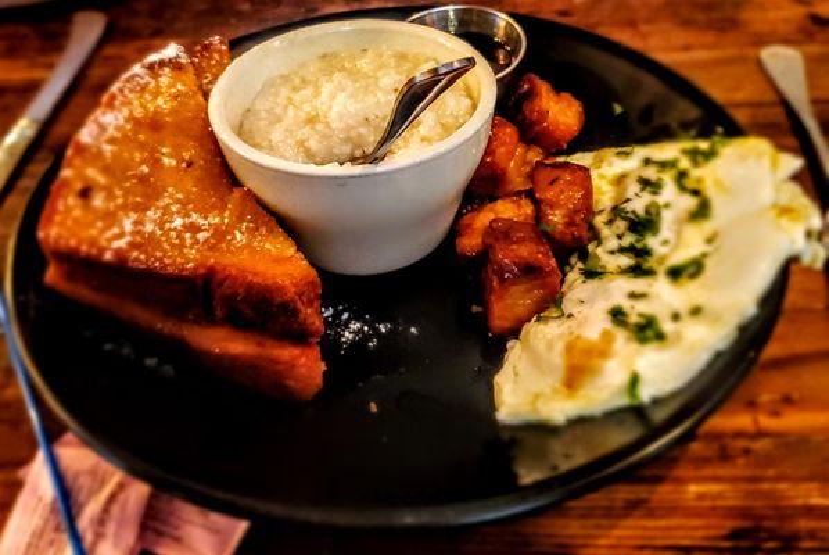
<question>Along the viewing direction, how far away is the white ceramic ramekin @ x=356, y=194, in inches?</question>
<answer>about 12.5in</answer>
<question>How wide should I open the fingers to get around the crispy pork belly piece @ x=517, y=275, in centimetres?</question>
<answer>about 2.7cm</answer>
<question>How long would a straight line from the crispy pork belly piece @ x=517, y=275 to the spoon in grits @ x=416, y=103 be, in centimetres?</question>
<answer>about 6.8cm</answer>
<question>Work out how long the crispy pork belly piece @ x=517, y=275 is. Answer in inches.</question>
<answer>about 1.5in</answer>
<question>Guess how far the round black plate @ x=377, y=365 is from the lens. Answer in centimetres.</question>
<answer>about 32.7cm</answer>
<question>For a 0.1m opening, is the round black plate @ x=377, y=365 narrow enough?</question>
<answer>no</answer>
